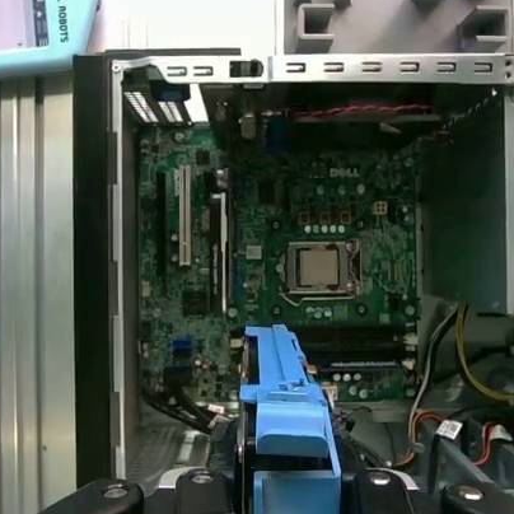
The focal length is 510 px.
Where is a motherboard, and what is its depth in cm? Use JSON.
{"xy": [299, 239], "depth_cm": 44.5}
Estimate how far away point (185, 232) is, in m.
0.43
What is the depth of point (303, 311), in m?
0.45
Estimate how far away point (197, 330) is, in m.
0.44
